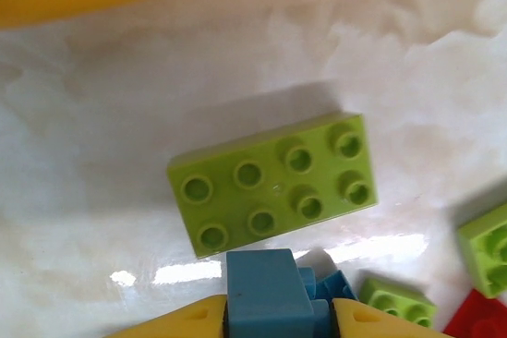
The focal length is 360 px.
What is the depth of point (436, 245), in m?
0.155
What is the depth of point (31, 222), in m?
0.123
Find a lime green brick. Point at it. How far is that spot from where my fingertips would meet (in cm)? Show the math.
Where the fingertips would meet: at (282, 316), depth ~ 9.4 cm
Lime green brick: at (251, 189), depth ~ 11.4 cm
Ahead = object depth - fingertip depth = 11.4 - 9.4 = 2.0 cm
Right of the fingertips ~ -0.9 cm
Down from the fingertips ~ -3.2 cm
Straight-line distance = sqrt(ahead**2 + right**2 + down**2) = sqrt(2.0**2 + (-0.9)**2 + (-3.2)**2) = 3.9 cm
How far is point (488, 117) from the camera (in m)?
0.144
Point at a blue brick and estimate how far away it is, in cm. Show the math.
Position in the image: (270, 307)
Edges: (229, 325), (313, 325)
Size in the image = 313 - 229 = 84 px
True size ~ 1.8 cm
Distance from the camera = focal length * true size / size in the image = 360 * 1.8 / 84 = 7.7 cm
